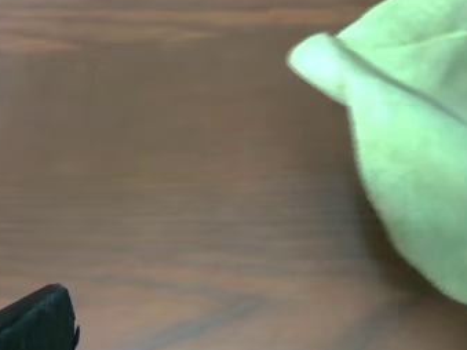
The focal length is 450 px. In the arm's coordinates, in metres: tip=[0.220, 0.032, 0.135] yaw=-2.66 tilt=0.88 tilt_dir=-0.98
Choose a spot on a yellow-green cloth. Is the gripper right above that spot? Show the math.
Yellow-green cloth: pixel (440, 170)
Spot straight below the gripper: (320, 347)
Error right in the image ≈ 0.059 m
Error up in the image ≈ 0.071 m
Image right, in the arm's axes = (cos(yaw), sin(yaw)) = (cos(-2.66), sin(-2.66)) = (-0.886, -0.463)
Image up, in the arm's axes = (-sin(yaw), cos(yaw)) = (0.463, -0.886)
Move = error right × image right + error up × image up = 0.059 × (-0.886, -0.463) + 0.071 × (0.463, -0.886) = (-0.019, -0.090) m
New position = tip + move = (0.220, 0.032) + (-0.019, -0.090) = (0.201, -0.058) m
Length of the move = √((-0.019)² + (-0.090)²) = 0.092 m
Lined up (within 0.02 m)? 0.092 ≥ 0.02, so no
